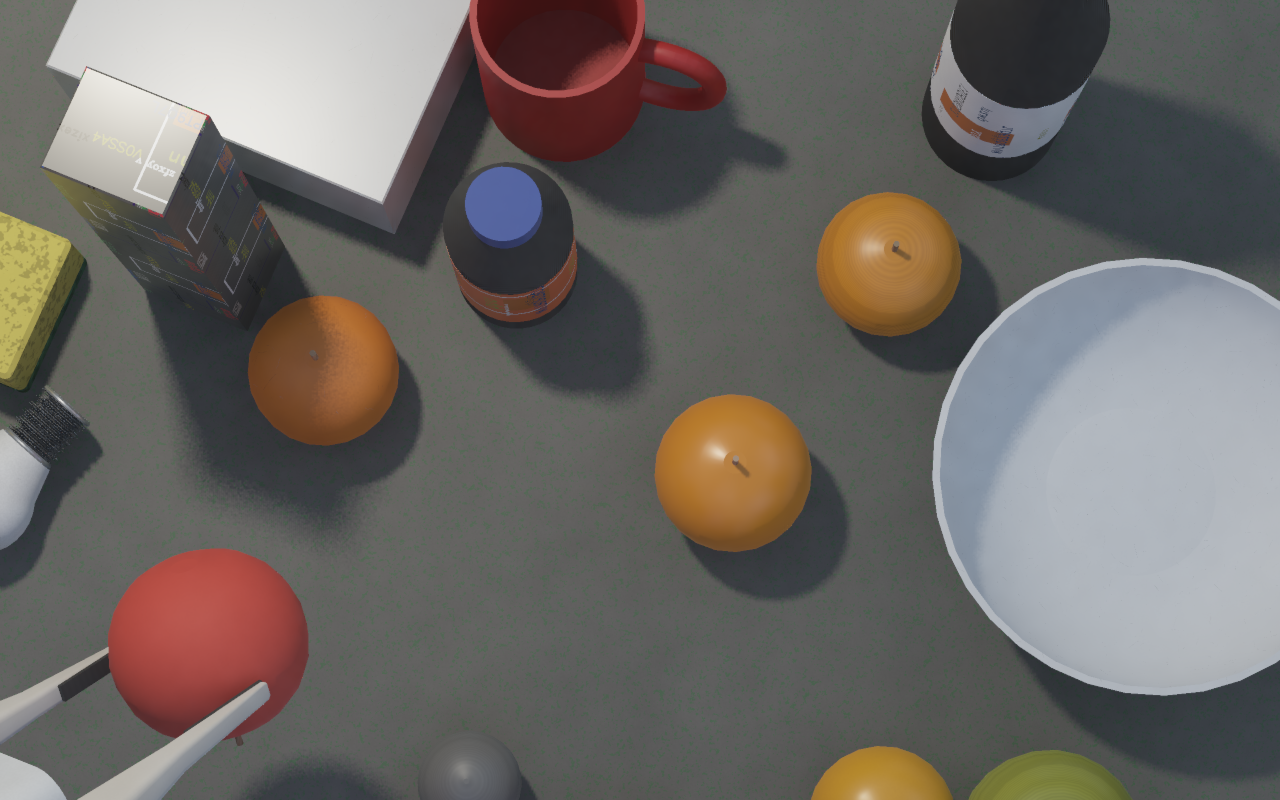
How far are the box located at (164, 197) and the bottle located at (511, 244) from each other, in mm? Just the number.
156
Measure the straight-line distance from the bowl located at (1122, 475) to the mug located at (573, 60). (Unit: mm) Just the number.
299
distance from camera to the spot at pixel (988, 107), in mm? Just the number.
1101
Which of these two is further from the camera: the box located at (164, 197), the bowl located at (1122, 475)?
bowl
